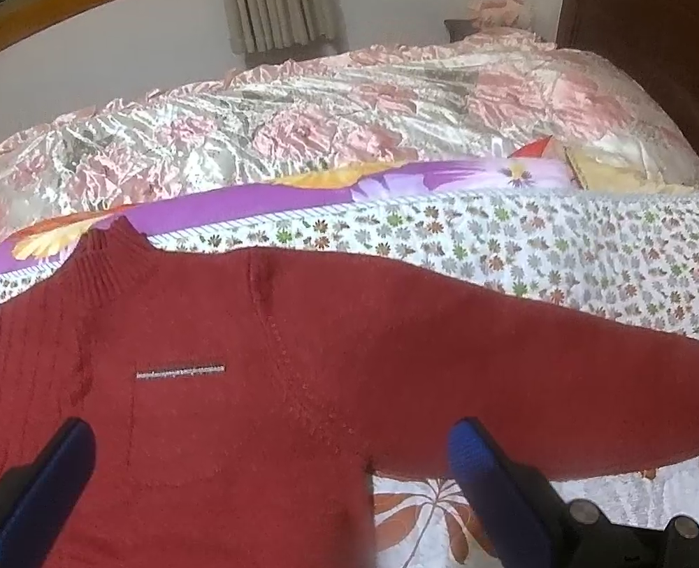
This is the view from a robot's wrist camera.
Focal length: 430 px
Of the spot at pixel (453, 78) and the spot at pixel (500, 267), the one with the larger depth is the spot at pixel (453, 78).
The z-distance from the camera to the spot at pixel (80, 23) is 121.7 cm.
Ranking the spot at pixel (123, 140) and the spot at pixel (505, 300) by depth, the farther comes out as the spot at pixel (123, 140).
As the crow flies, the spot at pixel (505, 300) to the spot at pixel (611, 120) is 67.4 cm.
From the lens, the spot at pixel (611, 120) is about 71.5 cm away.
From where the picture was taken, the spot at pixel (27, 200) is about 85.5 cm away.
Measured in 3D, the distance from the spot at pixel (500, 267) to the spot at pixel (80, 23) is 177.5 cm.
